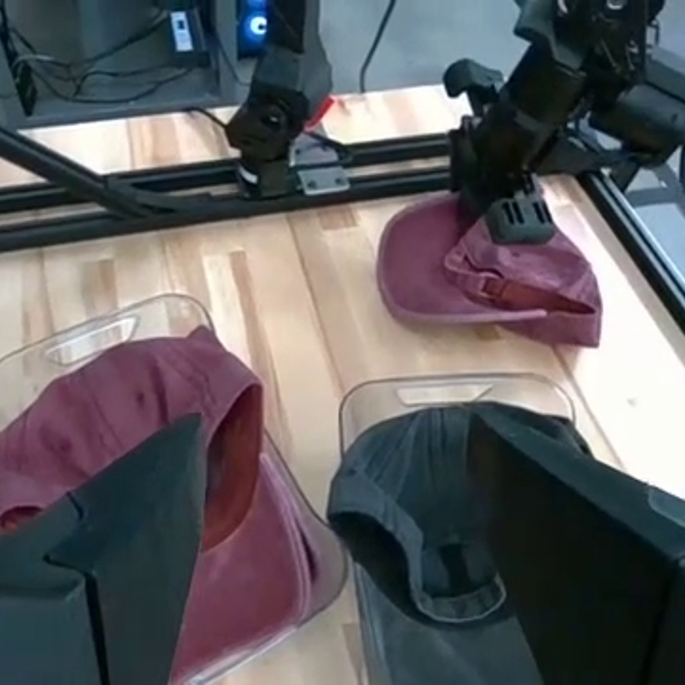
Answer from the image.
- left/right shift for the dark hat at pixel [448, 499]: Right: 0.10 m
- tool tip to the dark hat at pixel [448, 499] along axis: 0.29 m
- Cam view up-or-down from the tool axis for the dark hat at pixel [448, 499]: Down
